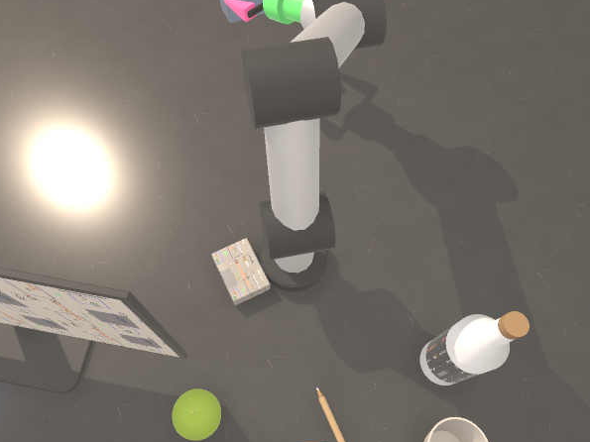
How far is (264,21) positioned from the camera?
3.893ft

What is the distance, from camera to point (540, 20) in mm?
1212

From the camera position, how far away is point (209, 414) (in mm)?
806

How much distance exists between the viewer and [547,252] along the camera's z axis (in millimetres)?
995

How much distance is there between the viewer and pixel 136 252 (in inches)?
38.09

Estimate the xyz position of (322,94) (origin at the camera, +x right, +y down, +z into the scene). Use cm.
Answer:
(3.0, -14.0, 59.1)

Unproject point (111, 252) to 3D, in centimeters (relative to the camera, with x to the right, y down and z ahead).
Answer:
(-33.3, 5.6, 96.6)

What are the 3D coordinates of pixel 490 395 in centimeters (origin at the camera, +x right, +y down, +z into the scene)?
(32.0, 28.6, 89.3)

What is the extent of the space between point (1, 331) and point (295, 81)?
26.63 inches

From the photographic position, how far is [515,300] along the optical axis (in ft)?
3.141

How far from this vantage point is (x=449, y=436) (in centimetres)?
86.3

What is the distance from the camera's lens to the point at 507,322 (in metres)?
0.635

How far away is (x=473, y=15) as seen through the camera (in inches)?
47.70
